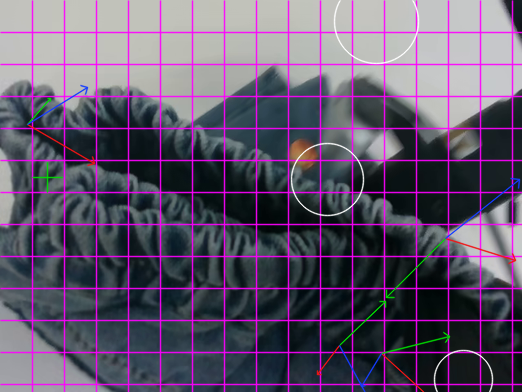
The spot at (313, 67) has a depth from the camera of 456 mm.
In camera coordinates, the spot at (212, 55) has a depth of 416 mm.
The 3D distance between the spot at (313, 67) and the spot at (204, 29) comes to 103 mm.
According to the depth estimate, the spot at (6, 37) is 348 mm from the camera.
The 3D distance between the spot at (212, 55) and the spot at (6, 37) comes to 151 mm.
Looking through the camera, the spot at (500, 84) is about 553 mm away.
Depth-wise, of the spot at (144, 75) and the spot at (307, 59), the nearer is the spot at (144, 75).
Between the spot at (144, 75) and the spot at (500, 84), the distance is 390 mm.
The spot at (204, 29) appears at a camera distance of 421 mm.
